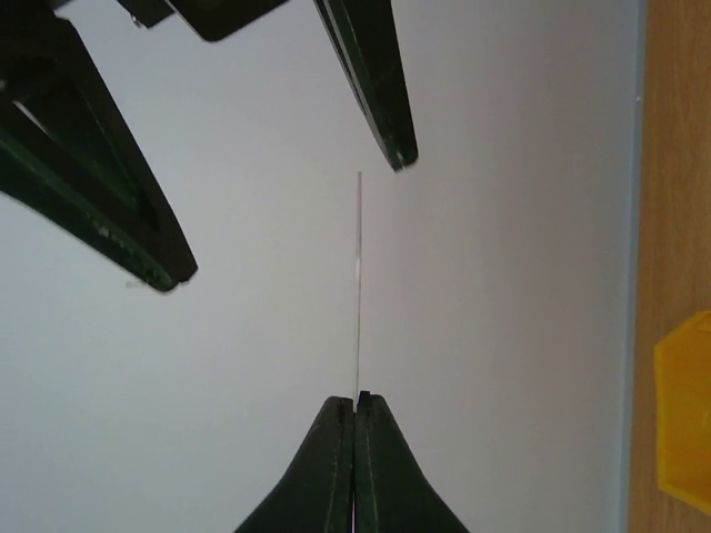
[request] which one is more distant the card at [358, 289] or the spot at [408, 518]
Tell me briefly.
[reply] The card at [358, 289] is the farther one.
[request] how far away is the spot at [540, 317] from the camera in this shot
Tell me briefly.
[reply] Maybe 603 millimetres.
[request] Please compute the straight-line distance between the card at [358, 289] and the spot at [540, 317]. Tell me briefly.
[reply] I get 258 millimetres.
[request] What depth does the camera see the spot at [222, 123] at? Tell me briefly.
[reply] About 577 millimetres from the camera.
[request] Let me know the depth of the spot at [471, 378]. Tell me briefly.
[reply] Maybe 593 millimetres.
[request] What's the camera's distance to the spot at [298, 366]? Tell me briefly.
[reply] Maybe 574 millimetres.
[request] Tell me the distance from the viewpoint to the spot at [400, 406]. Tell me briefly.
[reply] Estimated at 584 millimetres.
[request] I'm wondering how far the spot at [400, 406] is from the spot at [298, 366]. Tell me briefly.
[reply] I'd say 148 millimetres.
